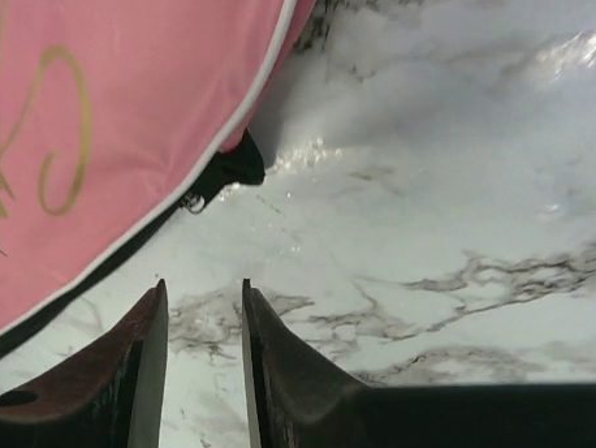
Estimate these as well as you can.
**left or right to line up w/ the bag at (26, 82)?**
Left

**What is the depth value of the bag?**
Approximately 16.6 centimetres

